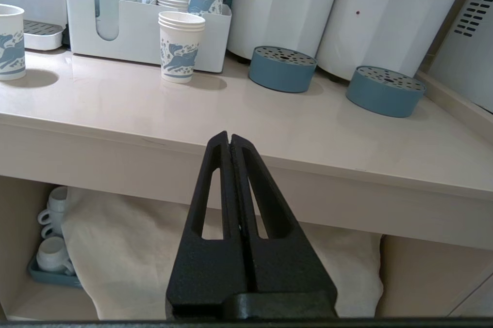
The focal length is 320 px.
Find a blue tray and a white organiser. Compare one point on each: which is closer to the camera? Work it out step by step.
Blue tray: at (45, 277), depth ≈ 71.7 cm
White organiser: at (134, 47), depth ≈ 56.5 cm
Depths: 56.5 < 71.7
Answer: white organiser
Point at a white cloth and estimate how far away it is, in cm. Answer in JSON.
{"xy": [123, 229], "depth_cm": 67.8}
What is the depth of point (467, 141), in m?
0.500
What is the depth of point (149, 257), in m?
0.669
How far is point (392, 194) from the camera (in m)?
0.397
